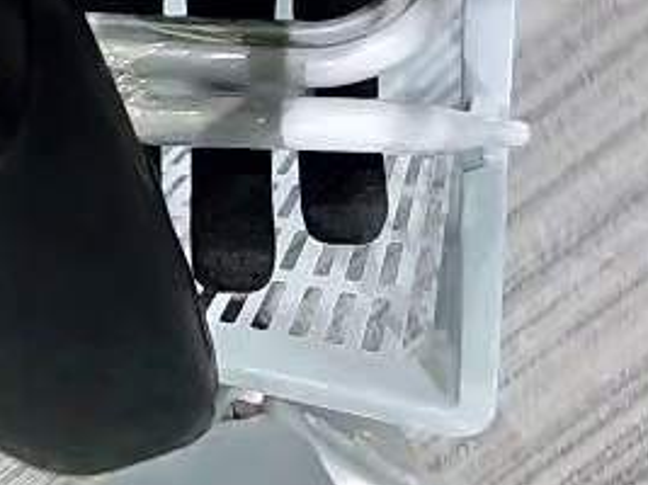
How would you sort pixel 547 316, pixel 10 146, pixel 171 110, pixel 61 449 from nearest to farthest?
1. pixel 10 146
2. pixel 61 449
3. pixel 171 110
4. pixel 547 316

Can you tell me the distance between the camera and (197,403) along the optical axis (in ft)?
0.276

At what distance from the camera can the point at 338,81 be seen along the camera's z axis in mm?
109

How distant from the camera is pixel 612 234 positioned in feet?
2.079

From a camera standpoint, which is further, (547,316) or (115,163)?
(547,316)

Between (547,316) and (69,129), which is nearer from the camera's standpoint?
(69,129)

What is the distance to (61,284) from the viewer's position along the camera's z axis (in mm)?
58

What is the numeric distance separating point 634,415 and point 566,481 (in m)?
0.071

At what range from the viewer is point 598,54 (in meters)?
0.639

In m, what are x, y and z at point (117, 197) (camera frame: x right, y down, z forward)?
(-0.017, -0.004, 0.060)

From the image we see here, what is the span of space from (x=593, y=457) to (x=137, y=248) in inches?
24.36

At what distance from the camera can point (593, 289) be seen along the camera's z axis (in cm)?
63.1

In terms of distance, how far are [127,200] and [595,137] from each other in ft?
2.046

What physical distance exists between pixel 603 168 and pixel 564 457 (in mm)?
223

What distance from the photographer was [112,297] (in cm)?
6.3

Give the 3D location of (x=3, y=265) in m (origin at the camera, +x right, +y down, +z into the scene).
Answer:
(-0.025, 0.002, 0.054)

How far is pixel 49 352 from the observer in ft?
0.202

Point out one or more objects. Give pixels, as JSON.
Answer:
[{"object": "basket", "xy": [416, 284]}]
